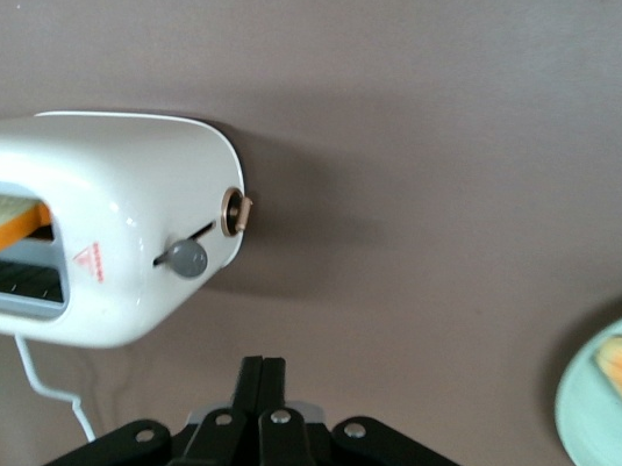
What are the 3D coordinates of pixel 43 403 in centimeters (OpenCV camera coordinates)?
(-32.9, 21.0, 54.1)

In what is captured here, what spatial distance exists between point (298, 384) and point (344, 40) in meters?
0.314

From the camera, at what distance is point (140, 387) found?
0.494 metres

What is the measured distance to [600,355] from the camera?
0.344 metres

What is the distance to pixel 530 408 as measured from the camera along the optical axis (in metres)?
0.391

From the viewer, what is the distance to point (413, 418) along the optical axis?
1.387 ft

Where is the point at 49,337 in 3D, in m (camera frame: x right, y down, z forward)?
(-0.166, 0.066, 0.278)

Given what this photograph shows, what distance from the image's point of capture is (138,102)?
1.259 feet

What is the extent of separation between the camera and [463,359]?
391mm

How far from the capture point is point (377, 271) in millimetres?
384

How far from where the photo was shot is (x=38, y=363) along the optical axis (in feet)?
1.707

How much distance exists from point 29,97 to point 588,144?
0.475 meters

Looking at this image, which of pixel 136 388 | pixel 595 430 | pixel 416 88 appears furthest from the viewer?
pixel 136 388

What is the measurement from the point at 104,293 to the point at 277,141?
7.20 inches

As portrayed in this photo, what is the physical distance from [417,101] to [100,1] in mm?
276

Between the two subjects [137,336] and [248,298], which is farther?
[248,298]

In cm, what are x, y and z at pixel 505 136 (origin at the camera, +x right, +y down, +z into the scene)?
(14.1, -7.0, 32.7)

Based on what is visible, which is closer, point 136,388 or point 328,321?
point 328,321

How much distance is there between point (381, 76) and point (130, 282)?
0.228 m

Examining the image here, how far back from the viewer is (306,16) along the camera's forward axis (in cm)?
33.1

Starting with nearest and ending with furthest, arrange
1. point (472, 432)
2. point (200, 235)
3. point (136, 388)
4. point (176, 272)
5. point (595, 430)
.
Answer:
point (176, 272) < point (200, 235) < point (595, 430) < point (472, 432) < point (136, 388)

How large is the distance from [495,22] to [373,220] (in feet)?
0.547

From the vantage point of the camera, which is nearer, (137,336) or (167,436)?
(167,436)
